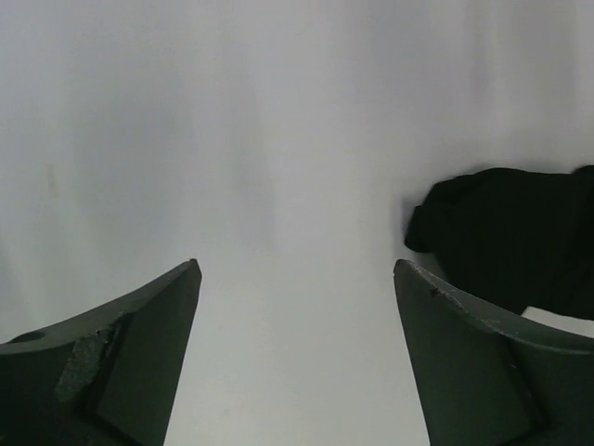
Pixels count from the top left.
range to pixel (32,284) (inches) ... 10.9
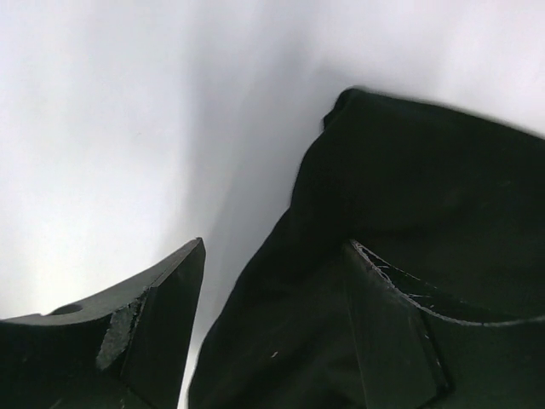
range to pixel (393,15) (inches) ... 6.2
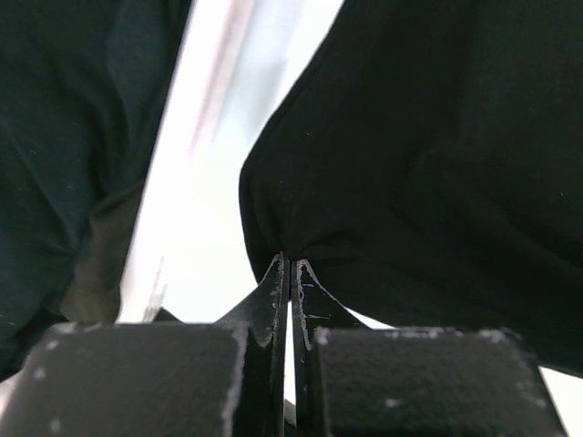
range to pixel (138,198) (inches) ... 5.5
